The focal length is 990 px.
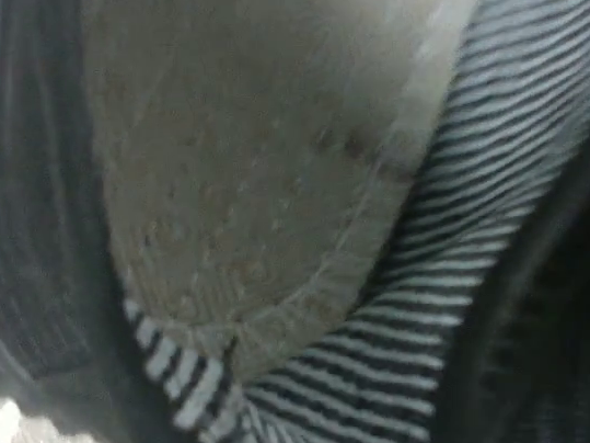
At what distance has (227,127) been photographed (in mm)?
195

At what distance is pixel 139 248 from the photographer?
0.615 ft

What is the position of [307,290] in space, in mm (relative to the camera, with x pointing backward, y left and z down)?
(-198, -2, 14)

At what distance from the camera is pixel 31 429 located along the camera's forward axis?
198mm

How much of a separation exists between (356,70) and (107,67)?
0.046 meters

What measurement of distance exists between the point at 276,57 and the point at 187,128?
0.022 m

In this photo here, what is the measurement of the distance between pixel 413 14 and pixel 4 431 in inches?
4.43

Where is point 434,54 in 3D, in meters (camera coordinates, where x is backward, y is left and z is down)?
(-0.199, -0.028, -0.033)

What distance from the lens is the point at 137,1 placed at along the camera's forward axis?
0.189 metres

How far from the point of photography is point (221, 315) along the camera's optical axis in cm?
19.5

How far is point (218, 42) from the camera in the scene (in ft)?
0.634

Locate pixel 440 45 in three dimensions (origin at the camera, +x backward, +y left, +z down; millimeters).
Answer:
(-198, -29, -35)

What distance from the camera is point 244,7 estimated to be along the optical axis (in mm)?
194

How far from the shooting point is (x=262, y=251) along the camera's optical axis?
197 mm

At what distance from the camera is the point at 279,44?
0.196 meters
